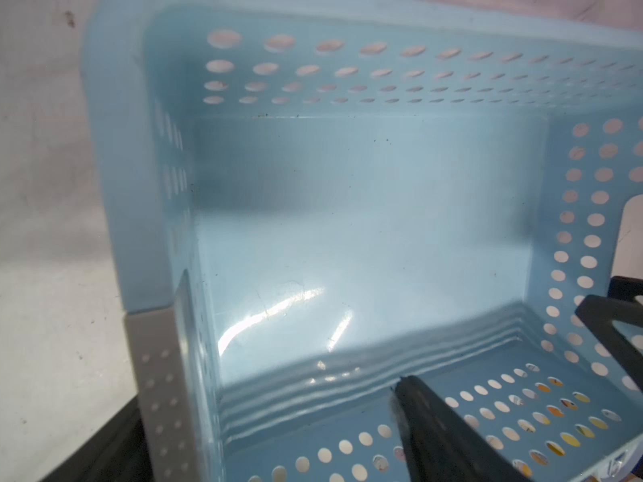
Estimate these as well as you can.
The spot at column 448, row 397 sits 8 inches from the camera.
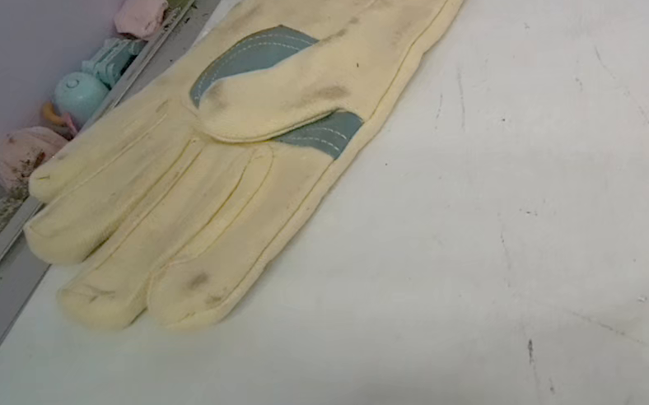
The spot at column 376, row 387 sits 8 inches from the camera.
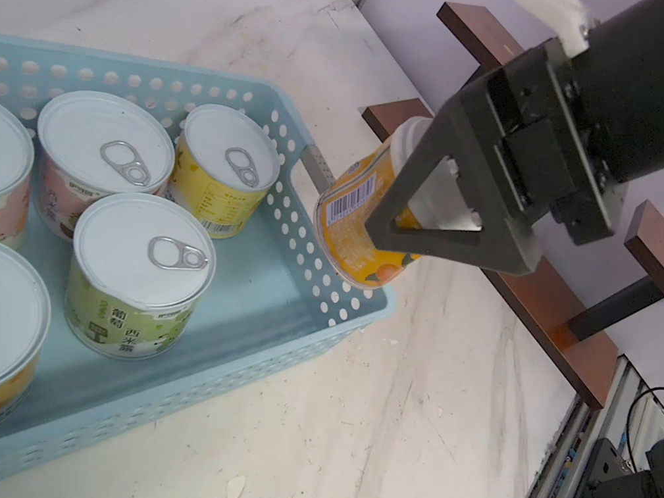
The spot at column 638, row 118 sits 6 inches from the camera.
